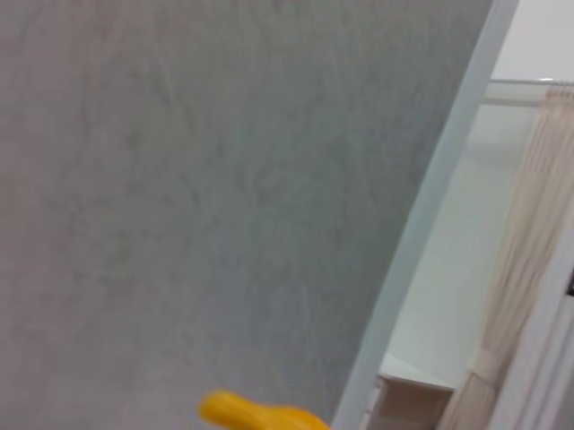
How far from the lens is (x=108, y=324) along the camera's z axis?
58.4 centimetres

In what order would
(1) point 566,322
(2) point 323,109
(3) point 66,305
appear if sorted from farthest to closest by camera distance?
(1) point 566,322 → (2) point 323,109 → (3) point 66,305

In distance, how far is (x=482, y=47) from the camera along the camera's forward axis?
873mm

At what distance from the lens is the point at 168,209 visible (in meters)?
0.592

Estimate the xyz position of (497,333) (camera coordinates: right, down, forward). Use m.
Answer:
(0.720, 0.389, 1.836)

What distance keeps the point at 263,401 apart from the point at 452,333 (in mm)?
1378

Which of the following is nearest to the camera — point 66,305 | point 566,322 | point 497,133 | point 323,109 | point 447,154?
point 66,305

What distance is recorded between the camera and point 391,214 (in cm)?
83.6

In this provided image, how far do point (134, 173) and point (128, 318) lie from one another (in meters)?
0.161

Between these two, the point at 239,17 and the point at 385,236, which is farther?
the point at 385,236

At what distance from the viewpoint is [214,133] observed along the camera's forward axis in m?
0.605

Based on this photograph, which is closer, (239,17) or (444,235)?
(239,17)

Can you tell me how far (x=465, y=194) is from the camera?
2.023 metres

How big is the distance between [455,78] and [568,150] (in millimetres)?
1172

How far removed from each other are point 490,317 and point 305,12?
1.501m

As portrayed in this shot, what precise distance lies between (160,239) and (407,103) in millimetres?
416

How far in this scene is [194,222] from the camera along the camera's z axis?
0.617m

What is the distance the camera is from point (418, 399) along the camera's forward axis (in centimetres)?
210.7

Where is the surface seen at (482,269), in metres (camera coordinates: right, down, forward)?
(0.720, 0.185, 1.962)

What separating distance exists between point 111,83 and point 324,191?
12.53 inches

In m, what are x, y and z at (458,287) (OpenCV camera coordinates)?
(0.642, 0.253, 1.986)

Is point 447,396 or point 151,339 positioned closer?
point 151,339

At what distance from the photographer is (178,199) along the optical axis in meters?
0.597
